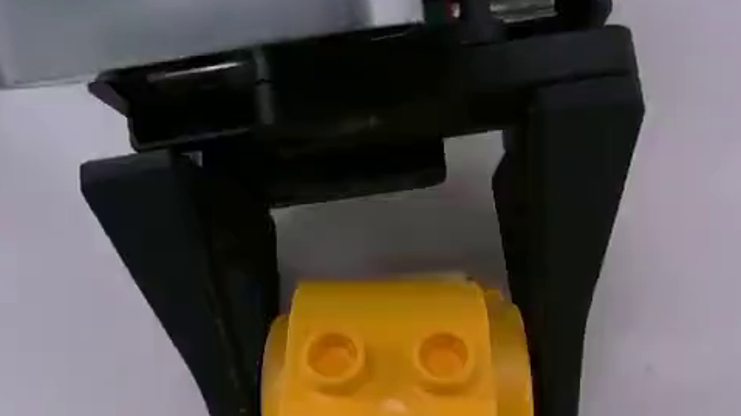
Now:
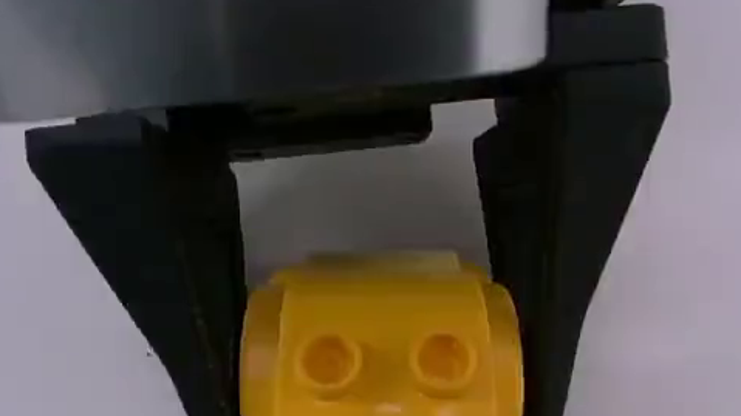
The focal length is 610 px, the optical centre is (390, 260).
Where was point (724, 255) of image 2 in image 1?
out of view
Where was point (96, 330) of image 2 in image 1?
hidden
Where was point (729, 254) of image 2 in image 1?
out of view
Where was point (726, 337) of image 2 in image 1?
out of view
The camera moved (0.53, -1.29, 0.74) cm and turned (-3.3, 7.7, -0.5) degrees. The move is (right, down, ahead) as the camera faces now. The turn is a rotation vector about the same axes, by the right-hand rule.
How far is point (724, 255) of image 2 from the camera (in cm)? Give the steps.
Match in image 1: out of view, so can't triangulate
Depth ≈ 16.4 cm
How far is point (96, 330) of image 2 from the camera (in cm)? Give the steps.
Match in image 1: hidden, so can't triangulate
Depth ≈ 15.2 cm
